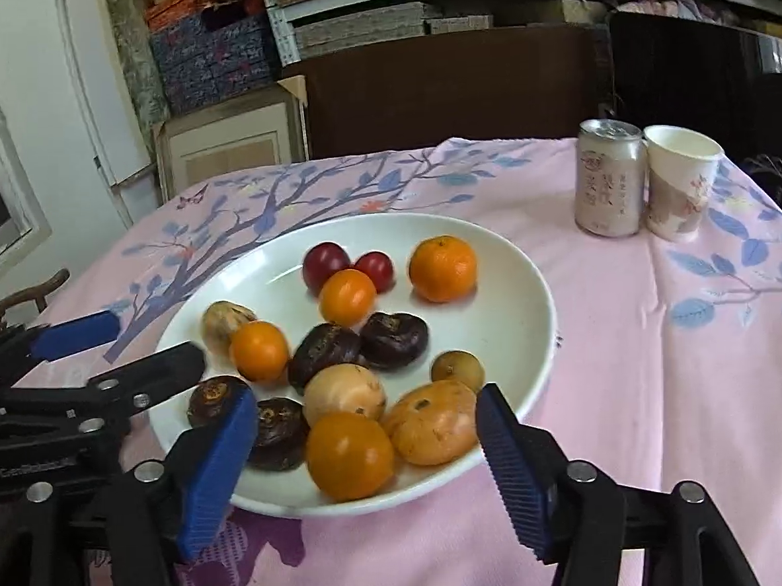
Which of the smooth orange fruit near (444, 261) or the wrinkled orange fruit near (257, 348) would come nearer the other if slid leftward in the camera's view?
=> The smooth orange fruit.
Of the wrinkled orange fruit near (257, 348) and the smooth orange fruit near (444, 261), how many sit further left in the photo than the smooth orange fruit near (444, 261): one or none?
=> One.
